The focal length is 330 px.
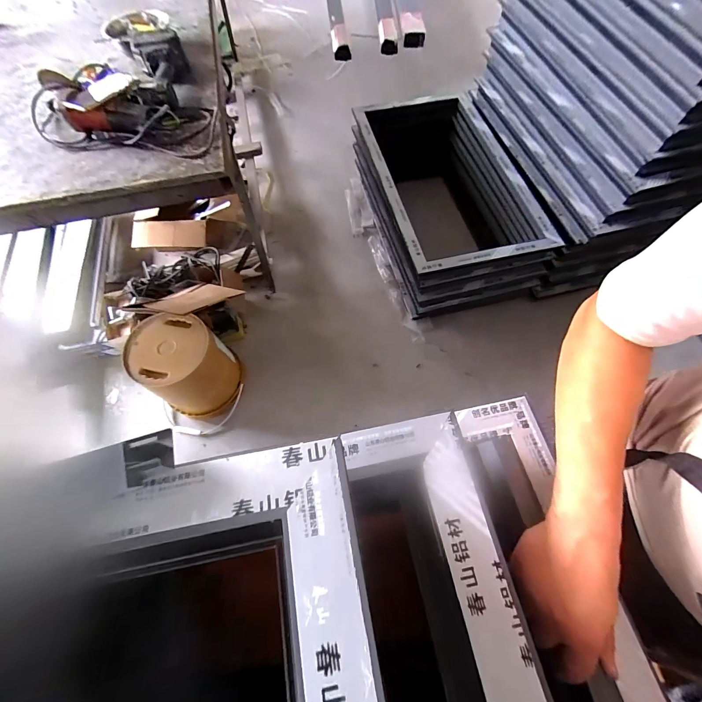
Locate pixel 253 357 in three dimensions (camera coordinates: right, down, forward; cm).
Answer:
(-40.3, 2.6, 134.0)

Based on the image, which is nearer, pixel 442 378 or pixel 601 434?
pixel 601 434

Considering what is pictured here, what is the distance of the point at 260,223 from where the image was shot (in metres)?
1.667

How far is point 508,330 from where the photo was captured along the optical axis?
1367 millimetres

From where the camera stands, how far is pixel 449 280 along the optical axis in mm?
1216

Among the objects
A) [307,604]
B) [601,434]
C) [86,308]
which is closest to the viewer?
[307,604]

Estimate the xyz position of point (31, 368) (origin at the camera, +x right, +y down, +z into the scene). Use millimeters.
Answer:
(-1205, 67, 1231)

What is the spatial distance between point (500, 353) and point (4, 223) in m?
1.541

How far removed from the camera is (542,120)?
1.201 m

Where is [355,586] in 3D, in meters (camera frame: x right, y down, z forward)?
(0.003, 0.154, 0.213)

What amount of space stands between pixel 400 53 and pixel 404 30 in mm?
114

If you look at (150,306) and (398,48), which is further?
(398,48)

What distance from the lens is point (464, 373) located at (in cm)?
133.9

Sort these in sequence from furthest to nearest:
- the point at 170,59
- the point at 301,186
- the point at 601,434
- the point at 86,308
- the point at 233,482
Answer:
the point at 301,186
the point at 86,308
the point at 170,59
the point at 601,434
the point at 233,482

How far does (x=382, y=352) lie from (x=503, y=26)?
4.453 feet

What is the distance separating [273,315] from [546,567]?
52.25 inches

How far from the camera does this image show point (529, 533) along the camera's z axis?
0.333 meters

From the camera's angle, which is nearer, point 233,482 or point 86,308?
point 233,482

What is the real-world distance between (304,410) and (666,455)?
3.670 feet

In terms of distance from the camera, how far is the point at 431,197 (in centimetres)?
188.6

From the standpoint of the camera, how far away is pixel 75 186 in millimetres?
717

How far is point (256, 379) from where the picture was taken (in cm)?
130.4

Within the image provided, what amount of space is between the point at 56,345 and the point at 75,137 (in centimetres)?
84.4
